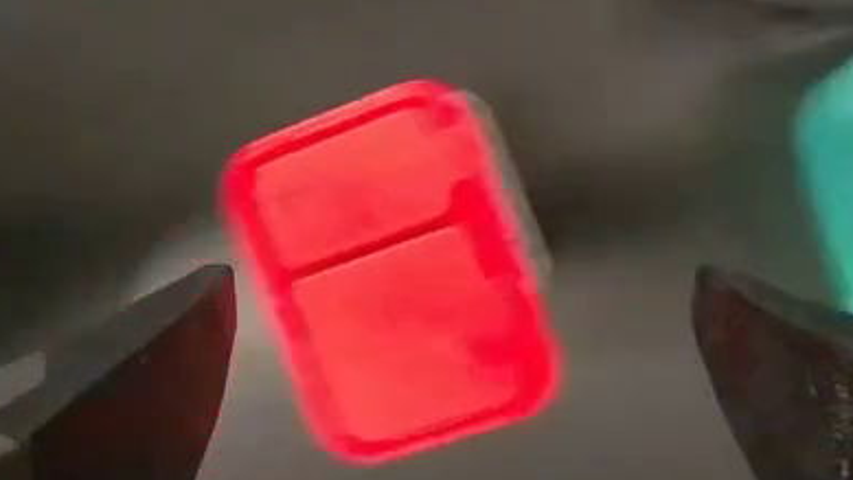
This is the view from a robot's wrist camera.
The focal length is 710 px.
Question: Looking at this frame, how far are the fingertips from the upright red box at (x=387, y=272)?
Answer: 1.0in

